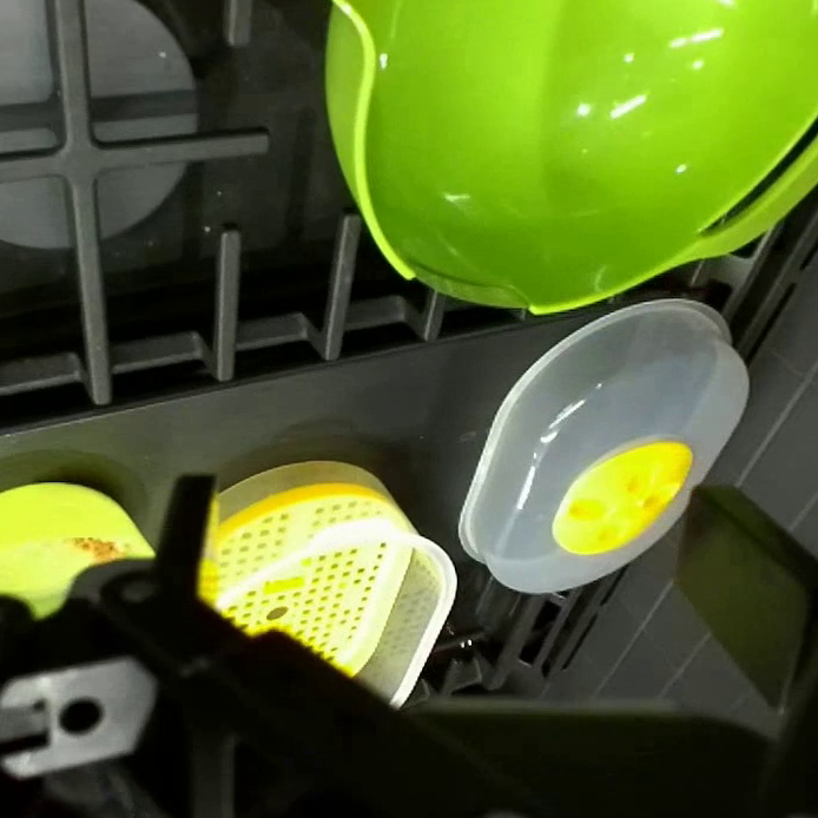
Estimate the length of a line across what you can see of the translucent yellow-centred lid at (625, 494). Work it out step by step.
Real size ≈ 10.0 cm
Edge pixels: (555, 539), (691, 453)
Size in pixels = √((691 − 555)² + (539 − 453)²) = 161 px
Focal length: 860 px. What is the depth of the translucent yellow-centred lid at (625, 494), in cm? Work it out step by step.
Distance = focal length × real size / size in pixels = 860 × 10.0 / 161 = 53.4 cm
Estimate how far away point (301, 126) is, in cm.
39.4
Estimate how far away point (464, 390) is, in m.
0.504
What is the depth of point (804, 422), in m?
0.554
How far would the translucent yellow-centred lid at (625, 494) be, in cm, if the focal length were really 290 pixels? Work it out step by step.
Distance = focal length × real size / size in pixels = 290 × 10.0 / 161 = 18.0 cm
